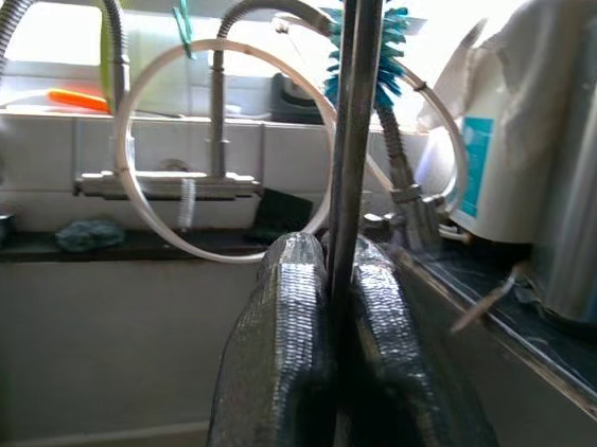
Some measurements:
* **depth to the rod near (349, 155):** 6 centimetres.
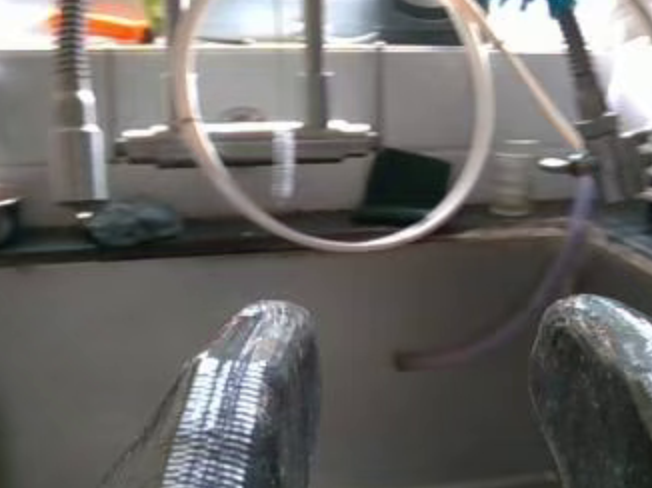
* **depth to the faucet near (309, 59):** 57 centimetres.
